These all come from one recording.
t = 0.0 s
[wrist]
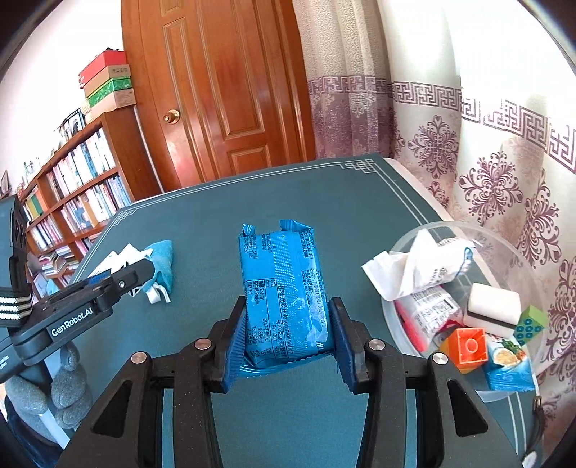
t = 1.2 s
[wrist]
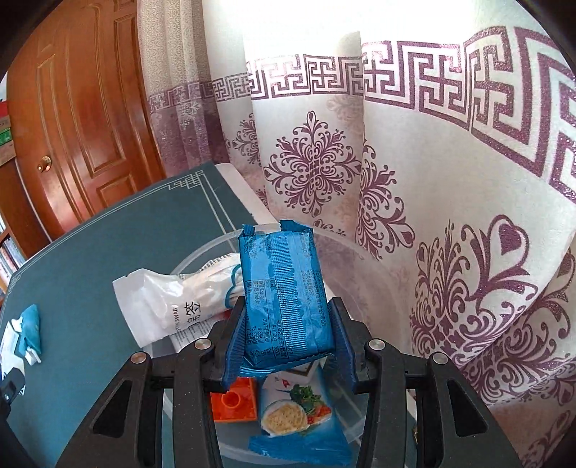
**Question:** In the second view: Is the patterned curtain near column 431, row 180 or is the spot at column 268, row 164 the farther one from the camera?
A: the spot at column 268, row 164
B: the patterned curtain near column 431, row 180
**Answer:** A

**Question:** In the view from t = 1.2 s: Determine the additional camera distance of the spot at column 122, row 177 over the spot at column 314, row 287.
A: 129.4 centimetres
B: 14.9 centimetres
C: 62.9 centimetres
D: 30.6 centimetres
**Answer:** C

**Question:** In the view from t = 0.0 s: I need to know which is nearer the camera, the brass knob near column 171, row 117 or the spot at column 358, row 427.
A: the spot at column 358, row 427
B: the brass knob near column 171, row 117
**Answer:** A

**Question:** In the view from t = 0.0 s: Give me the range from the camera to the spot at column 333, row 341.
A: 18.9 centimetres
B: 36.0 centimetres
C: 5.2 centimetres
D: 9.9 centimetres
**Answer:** D

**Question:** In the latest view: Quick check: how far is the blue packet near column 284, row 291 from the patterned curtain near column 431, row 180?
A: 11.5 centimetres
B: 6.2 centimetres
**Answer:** A

